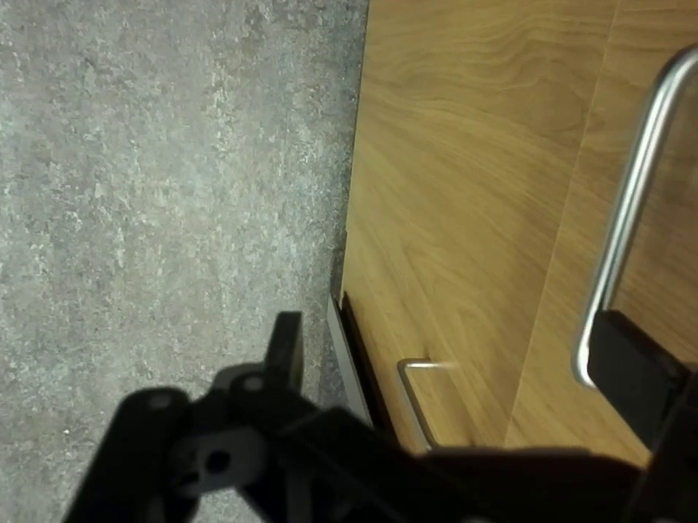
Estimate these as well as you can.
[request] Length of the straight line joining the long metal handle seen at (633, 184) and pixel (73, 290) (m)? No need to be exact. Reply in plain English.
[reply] The real-world distance between the long metal handle seen at (633, 184) and pixel (73, 290) is approximately 0.93 meters.
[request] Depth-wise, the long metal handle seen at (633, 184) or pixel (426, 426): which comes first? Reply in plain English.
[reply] Between the long metal handle seen at (633, 184) and pixel (426, 426), the one more in the foreground is the long metal handle seen at (633, 184).
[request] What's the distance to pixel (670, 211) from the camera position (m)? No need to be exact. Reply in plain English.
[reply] The camera is separated from pixel (670, 211) by 0.17 meters.
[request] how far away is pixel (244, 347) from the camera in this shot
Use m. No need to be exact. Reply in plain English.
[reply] Pixel (244, 347) is at a depth of 1.00 meters.
